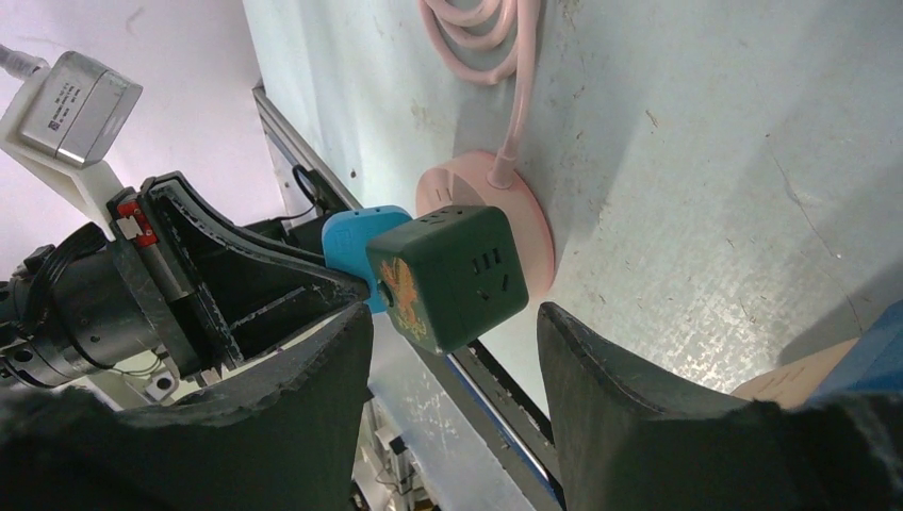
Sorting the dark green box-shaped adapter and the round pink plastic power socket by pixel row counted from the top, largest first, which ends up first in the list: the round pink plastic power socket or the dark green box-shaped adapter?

the dark green box-shaped adapter

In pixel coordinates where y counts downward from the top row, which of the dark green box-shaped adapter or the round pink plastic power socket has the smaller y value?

the round pink plastic power socket

